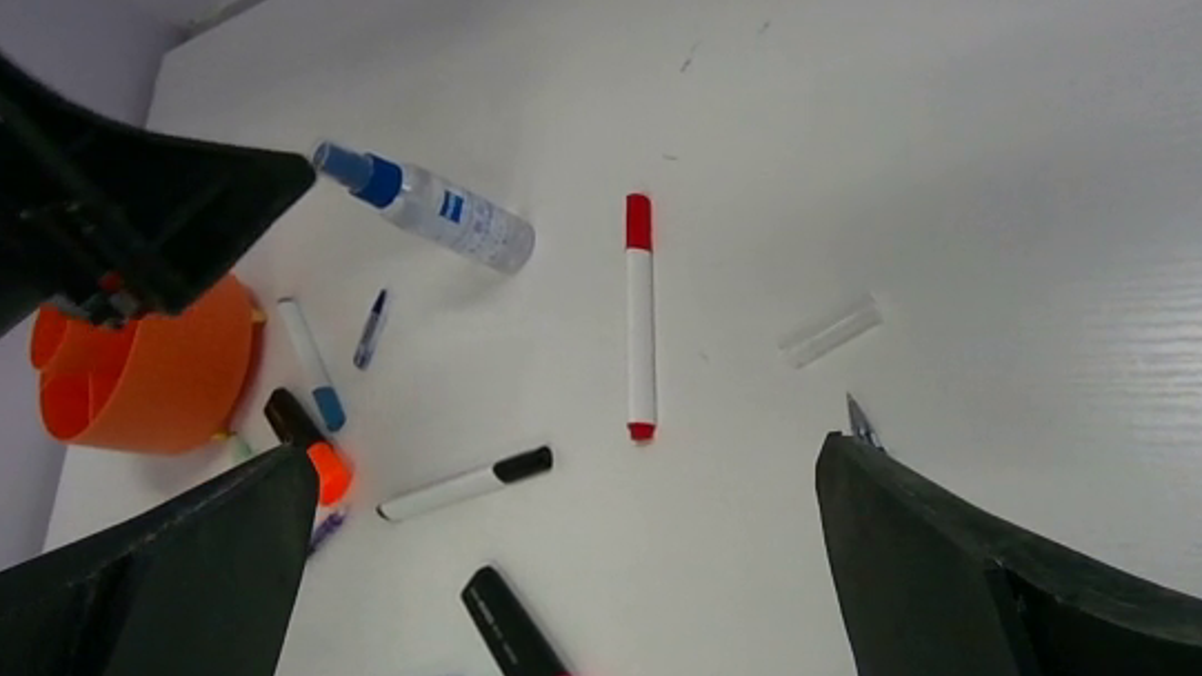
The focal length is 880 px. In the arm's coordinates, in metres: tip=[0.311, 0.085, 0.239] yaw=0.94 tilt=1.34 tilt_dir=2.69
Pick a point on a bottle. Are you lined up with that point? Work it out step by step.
Bottle: pixel (421, 203)
Going straight down, the gripper lands at: (963, 587)
Gap right in the image ≈ -0.193 m
Gap up in the image ≈ 0.188 m
Image right, in the arm's axes = (cos(yaw), sin(yaw)) = (cos(0.94), sin(0.94)) = (0.590, 0.808)
Image up, in the arm's axes = (-sin(yaw), cos(yaw)) = (-0.808, 0.590)
Move = gap right × image right + gap up × image up = -0.193 × (0.590, 0.808) + 0.188 × (-0.808, 0.590) = (-0.266, -0.045) m
New position = tip + move = (0.311, 0.085) + (-0.266, -0.045) = (0.045, 0.040) m
Distance to move = √((-0.266)² + (-0.045)²) = 0.270 m
Lined up (within 0.02 m)? 0.270 ≥ 0.02, so no
